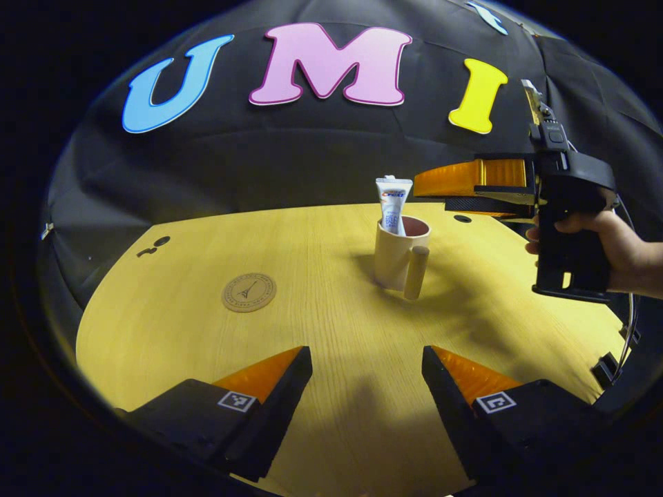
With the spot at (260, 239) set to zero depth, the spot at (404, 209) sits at ten centimetres.
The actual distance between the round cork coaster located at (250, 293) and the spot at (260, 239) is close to seventeen centimetres.
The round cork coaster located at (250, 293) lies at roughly thirty-two centimetres from the camera.
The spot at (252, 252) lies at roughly forty-two centimetres from the camera.
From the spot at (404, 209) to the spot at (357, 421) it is fifty-five centimetres.
